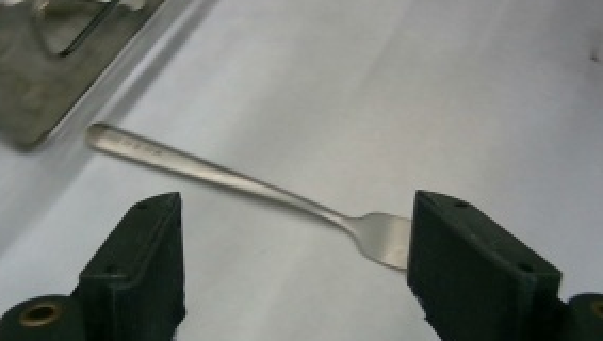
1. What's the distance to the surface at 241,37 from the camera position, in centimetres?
24.6 centimetres
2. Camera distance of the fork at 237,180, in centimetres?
21.0 centimetres
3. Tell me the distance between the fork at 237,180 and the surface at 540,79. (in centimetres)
17.3 centimetres
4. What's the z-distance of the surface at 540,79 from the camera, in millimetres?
262 millimetres
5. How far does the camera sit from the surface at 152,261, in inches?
2.9 inches
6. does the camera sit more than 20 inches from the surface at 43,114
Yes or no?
no
